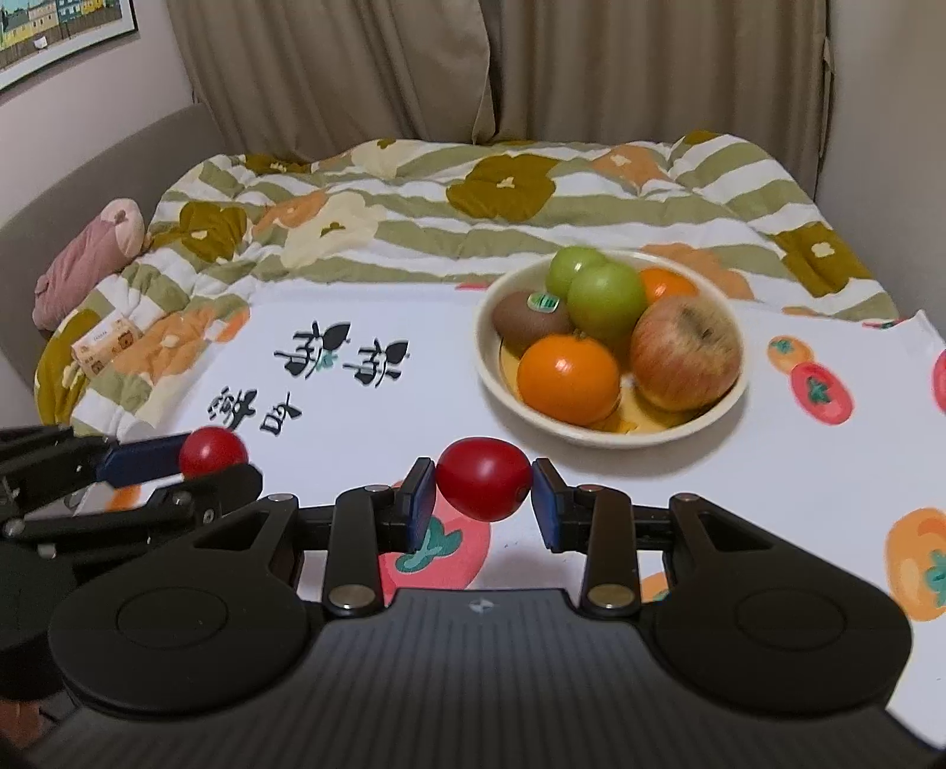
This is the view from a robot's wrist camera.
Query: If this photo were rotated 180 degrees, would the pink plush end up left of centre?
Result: no
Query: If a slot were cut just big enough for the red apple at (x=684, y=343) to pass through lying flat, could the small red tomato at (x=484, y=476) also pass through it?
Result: yes
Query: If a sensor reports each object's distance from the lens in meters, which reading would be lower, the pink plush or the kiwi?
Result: the kiwi
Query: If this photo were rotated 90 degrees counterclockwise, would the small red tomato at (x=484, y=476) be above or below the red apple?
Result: below
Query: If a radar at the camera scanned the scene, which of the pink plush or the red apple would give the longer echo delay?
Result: the pink plush
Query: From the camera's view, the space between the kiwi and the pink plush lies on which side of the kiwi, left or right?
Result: left
